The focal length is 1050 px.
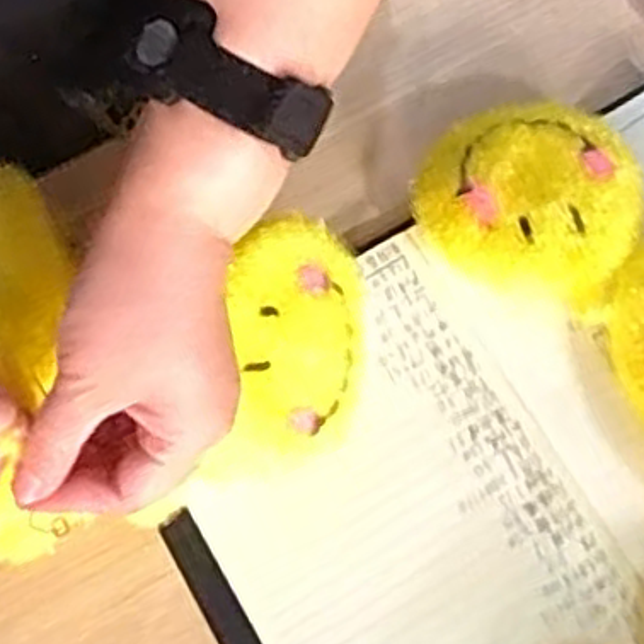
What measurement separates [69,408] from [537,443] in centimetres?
27.1

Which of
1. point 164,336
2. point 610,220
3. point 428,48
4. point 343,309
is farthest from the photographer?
point 428,48

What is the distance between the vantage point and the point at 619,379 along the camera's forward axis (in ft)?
1.75

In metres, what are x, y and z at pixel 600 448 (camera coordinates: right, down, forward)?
(0.137, 0.061, 0.540)

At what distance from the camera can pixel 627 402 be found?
0.53 m

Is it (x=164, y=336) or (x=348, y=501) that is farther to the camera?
(x=348, y=501)

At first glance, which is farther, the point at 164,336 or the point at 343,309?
the point at 343,309

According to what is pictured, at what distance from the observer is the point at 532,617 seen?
52.6cm

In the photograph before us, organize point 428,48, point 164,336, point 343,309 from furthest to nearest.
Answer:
point 428,48, point 343,309, point 164,336

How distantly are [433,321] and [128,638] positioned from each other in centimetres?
21.9

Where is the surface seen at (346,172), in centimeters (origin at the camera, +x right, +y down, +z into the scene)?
(1.3, -8.2, 57.2)

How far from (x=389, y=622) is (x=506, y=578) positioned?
0.199 ft

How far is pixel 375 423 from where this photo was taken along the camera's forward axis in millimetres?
548

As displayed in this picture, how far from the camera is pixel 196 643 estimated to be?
1.733 feet

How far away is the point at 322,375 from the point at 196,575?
13.3 cm

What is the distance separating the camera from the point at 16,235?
1.536 feet

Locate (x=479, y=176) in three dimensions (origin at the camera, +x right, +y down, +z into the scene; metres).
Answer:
(0.080, -0.075, 0.536)

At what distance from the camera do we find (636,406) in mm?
528

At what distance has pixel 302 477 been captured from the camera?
545 millimetres

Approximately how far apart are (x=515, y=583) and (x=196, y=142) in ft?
0.98

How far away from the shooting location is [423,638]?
528mm

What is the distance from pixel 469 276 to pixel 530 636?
17.4cm
